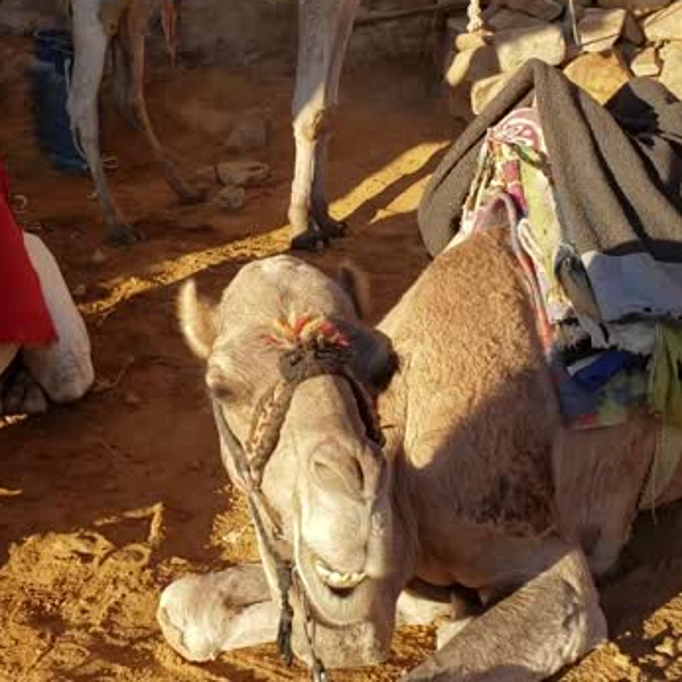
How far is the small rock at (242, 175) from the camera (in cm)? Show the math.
Edges: (216, 177), (270, 169)
True span ~ 40.4 cm
Span in the image = sqrt((270 - 216)**2 + (177 - 169)**2) = 55 px
Focal length ~ 1200 px
Depth = focal length * true span / span in the image = 1200 * 40.4 / 55 = 881.5 cm
